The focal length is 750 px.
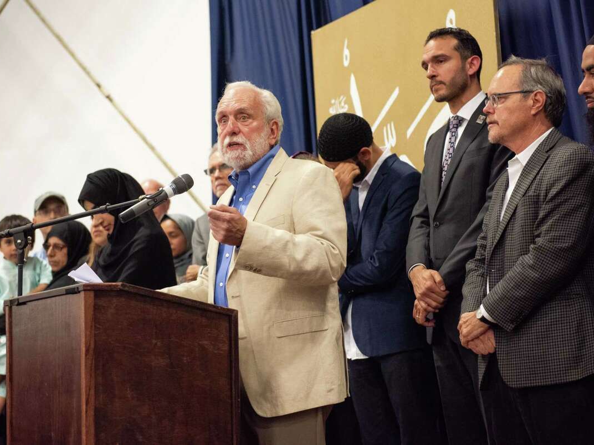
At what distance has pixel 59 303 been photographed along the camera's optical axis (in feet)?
6.41

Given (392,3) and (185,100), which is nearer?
(392,3)

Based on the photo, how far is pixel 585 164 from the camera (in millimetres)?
2398

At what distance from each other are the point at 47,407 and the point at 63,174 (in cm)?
556

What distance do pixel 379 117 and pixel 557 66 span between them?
1.00 meters

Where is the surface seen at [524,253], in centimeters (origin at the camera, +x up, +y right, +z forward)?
(-10, 73, 241)

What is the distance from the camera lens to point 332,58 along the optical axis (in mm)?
4535

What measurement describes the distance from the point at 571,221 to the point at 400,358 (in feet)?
3.47

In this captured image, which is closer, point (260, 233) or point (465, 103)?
point (260, 233)

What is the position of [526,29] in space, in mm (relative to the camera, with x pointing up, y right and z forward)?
(919, 1090, 3575)

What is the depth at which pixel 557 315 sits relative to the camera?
7.57ft

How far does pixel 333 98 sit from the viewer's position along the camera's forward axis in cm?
449

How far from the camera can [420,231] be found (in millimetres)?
3015

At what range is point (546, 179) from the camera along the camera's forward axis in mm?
2417

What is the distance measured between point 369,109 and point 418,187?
965 mm

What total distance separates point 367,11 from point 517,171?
6.41 feet

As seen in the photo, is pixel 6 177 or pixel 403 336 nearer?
pixel 403 336

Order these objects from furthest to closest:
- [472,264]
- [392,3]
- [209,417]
[392,3] > [472,264] > [209,417]

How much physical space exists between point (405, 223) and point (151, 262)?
3.68 ft

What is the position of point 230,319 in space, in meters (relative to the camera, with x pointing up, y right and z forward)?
(-0.29, -0.20, 2.23)

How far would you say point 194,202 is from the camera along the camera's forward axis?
6.39 m

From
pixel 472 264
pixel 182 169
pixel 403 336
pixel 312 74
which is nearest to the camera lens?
pixel 472 264

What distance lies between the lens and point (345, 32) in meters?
4.42
